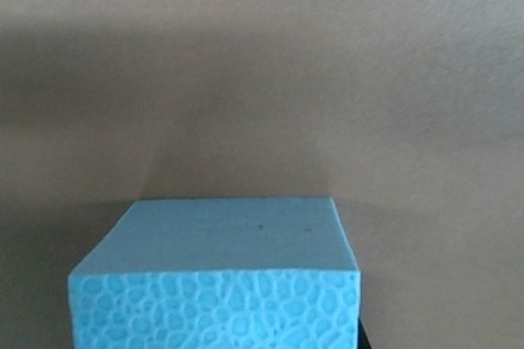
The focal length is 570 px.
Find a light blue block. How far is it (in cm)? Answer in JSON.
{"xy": [218, 307], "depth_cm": 11.2}
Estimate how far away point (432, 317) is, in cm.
17.5
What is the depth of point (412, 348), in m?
0.177
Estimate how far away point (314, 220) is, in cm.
14.5
